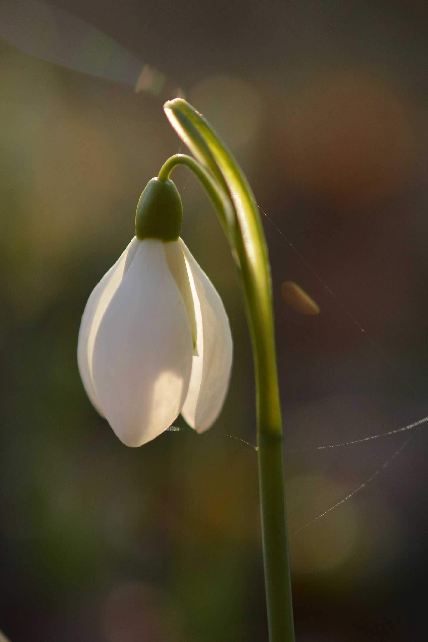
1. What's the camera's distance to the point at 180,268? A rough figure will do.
10 centimetres
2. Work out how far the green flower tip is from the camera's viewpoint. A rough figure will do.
10 centimetres
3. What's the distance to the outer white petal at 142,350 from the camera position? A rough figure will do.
9 centimetres
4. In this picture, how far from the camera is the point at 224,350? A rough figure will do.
10 centimetres
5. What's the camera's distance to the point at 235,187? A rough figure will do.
8 centimetres
